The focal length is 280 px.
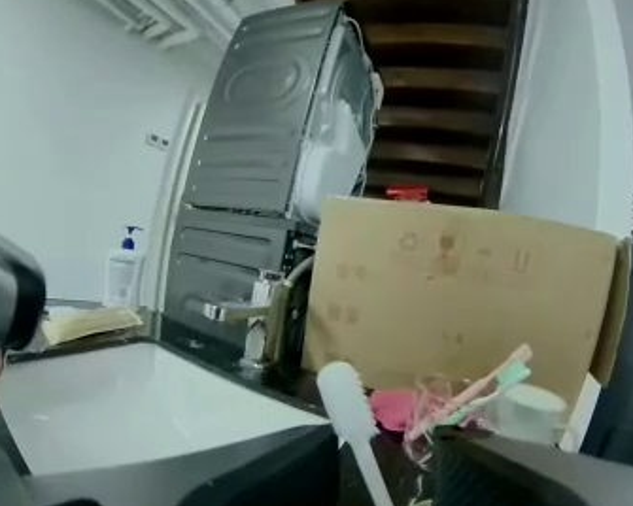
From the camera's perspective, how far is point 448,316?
15.99 inches

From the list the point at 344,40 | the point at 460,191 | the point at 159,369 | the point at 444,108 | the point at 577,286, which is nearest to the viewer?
the point at 577,286

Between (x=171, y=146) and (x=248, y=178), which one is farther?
(x=171, y=146)

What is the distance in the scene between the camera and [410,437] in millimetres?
275

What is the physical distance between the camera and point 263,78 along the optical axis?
3.083 ft

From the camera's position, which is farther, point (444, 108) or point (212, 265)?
point (444, 108)

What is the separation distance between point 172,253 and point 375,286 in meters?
0.855

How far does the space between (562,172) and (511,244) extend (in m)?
0.616

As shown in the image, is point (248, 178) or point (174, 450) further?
point (248, 178)

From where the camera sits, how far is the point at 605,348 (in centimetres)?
29.6

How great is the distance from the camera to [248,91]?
960 millimetres

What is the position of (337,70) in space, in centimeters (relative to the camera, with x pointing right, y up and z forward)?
(4.7, 61.9, 90.2)

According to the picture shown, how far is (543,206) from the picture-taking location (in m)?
0.847

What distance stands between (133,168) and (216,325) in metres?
1.938

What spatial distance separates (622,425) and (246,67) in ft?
5.516

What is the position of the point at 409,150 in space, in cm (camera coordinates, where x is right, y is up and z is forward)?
(64.6, 76.7, 196.3)

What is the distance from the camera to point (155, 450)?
238 millimetres

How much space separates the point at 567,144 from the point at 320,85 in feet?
2.632

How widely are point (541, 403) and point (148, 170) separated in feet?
9.174

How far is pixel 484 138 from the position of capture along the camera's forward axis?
162.8 cm

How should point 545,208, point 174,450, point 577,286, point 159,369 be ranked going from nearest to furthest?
point 174,450
point 577,286
point 159,369
point 545,208

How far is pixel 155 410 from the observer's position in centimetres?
31.3

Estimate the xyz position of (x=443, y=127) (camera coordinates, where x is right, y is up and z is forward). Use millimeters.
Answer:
(783, 841, 1670)
